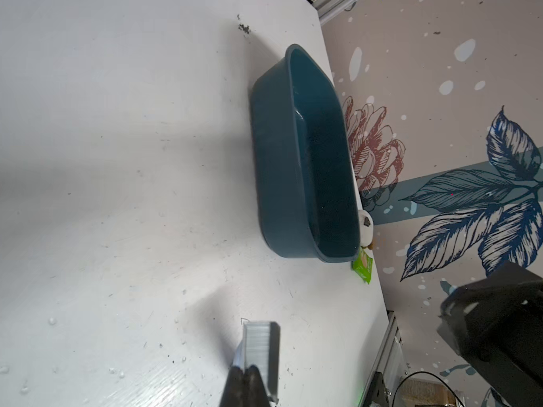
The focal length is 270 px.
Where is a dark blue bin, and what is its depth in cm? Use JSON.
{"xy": [281, 103], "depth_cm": 28.4}
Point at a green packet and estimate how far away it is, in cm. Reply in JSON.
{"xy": [363, 266], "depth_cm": 52.4}
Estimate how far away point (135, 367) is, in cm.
18.0
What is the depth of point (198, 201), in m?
0.245
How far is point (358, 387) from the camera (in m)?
0.453
